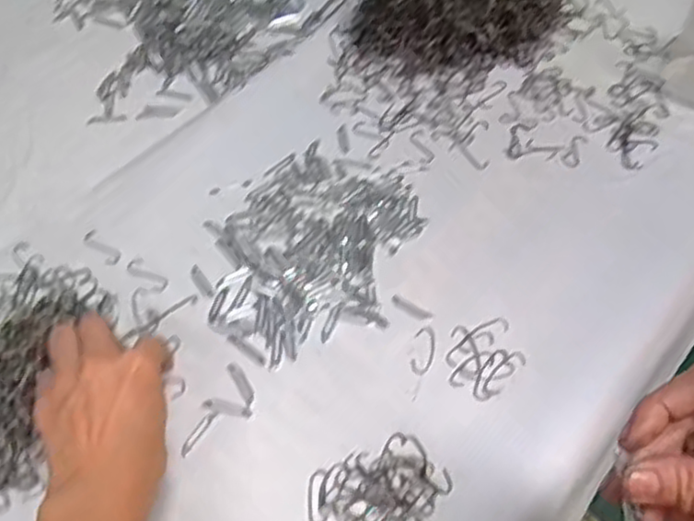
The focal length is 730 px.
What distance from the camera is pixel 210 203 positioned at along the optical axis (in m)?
0.590

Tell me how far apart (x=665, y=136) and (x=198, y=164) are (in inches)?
15.86

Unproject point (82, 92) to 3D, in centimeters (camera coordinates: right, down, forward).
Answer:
(-24.1, -15.3, 66.6)

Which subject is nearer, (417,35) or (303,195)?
(303,195)

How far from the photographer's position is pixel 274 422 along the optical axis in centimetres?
48.0

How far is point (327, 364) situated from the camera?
507 mm

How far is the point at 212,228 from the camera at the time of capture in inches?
22.66

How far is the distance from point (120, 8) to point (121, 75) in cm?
9.5

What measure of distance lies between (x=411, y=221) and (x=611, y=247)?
161 mm

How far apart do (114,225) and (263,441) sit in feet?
0.721

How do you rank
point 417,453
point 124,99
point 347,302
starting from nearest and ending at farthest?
1. point 417,453
2. point 347,302
3. point 124,99

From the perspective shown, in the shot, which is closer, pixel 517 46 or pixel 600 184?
pixel 600 184

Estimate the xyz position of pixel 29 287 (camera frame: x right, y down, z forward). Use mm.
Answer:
(-234, 20, 540)

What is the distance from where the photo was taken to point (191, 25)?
70.2 cm

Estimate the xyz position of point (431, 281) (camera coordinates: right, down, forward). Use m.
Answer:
(0.063, 0.015, 0.547)

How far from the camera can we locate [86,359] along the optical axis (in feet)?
1.377

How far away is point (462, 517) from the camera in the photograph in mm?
440

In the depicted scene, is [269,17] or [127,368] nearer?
[127,368]

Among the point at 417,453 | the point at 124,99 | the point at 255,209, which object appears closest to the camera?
the point at 417,453

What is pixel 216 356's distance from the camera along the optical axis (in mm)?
507

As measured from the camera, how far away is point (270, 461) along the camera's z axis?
18.26 inches

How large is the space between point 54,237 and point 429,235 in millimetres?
291

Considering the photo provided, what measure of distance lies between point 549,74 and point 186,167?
34.7 cm
